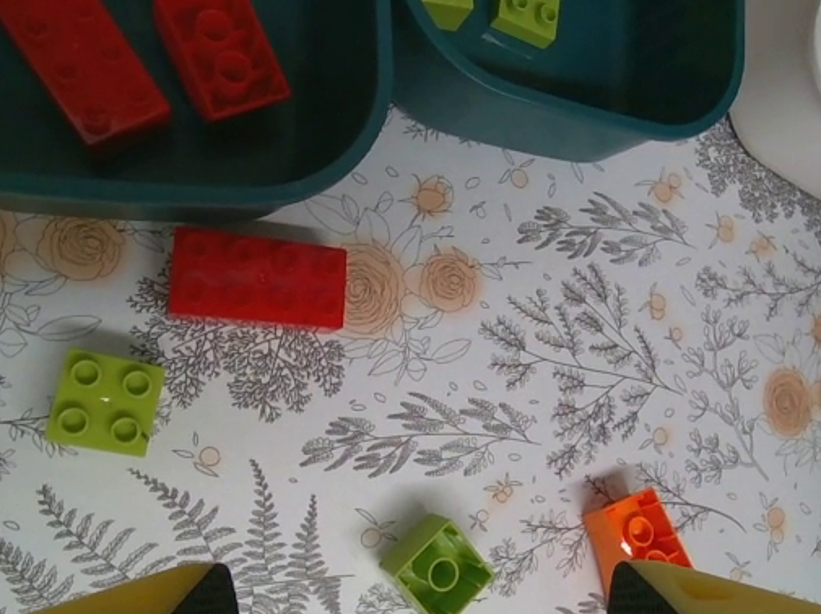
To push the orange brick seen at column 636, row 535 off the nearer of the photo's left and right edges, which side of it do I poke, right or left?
left
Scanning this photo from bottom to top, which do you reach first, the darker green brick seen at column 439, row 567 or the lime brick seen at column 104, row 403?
the darker green brick
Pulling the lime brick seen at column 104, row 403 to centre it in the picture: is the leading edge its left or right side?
right
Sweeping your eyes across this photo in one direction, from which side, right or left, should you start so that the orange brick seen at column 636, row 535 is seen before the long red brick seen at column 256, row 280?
right
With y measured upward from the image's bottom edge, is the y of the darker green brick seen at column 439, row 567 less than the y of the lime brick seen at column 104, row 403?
yes
